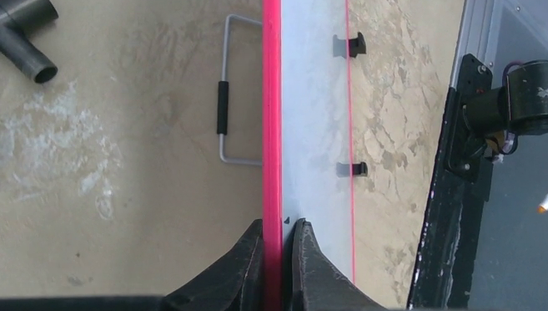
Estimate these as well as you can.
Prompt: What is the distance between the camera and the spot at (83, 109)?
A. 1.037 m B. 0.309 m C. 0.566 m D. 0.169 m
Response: B

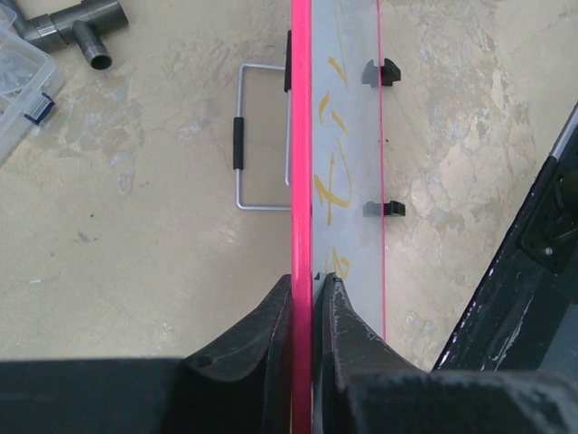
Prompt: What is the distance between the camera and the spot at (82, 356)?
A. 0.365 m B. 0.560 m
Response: A

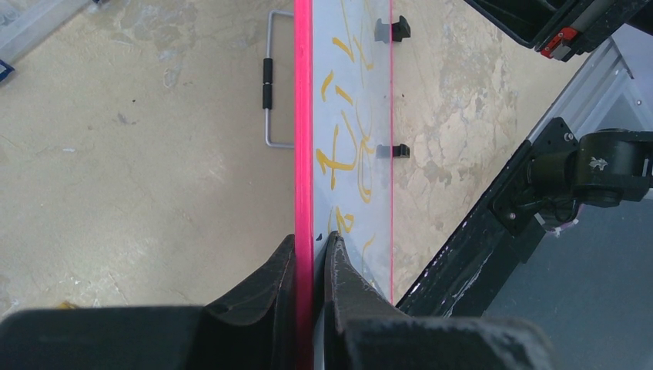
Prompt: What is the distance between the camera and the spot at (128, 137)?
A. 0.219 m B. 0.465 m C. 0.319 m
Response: C

